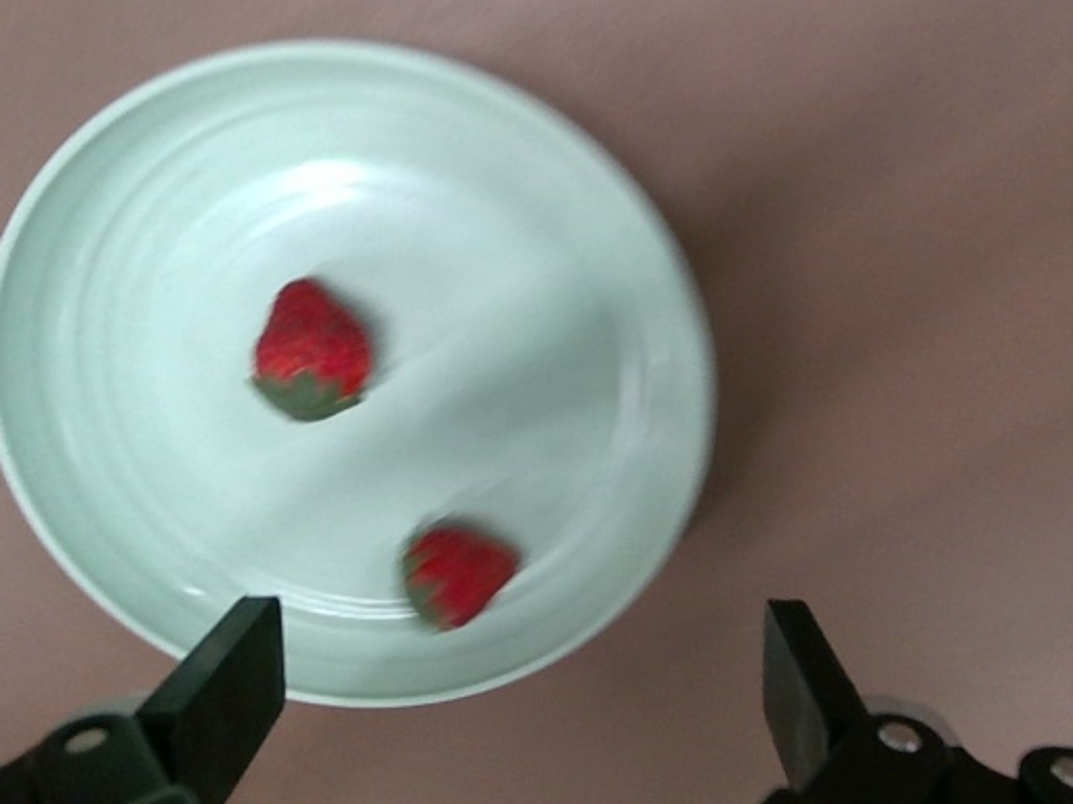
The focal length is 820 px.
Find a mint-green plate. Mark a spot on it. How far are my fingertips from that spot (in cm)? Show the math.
Where the fingertips would meet: pixel (526, 617), depth ≈ 16.4 cm
Mint-green plate: pixel (593, 238), depth ≈ 22.3 cm
Forward = object depth - fingertip depth = 22.3 - 16.4 = 5.9 cm
Right of the fingertips ≈ 1.5 cm
Down from the fingertips ≈ -8.2 cm
Total distance = √(forward² + right² + down²) = √(5.9² + 1.5² + (-8.2)²) = 10.2 cm
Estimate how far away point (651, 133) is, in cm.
22.7
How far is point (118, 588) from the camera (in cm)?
24.0
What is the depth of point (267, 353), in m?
0.21
